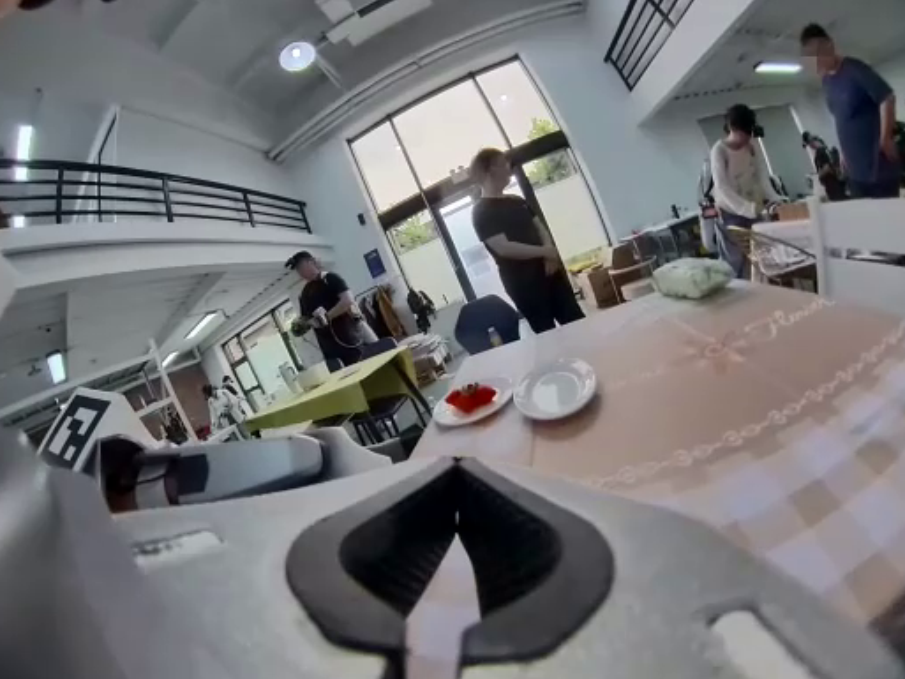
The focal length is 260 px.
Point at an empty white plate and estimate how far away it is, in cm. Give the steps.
Location: (556, 388)
Edge pixels: (516, 404), (595, 377)
Size in pixels = √((595 − 516)² + (404 − 377)²) = 83 px
Physical size ≈ 11.8 cm
Distance = focal length × physical size ÷ size in pixels = 260 × 11.8 ÷ 83 = 37.0 cm
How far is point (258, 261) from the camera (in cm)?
299.6
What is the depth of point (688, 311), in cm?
40.8
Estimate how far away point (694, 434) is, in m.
0.186
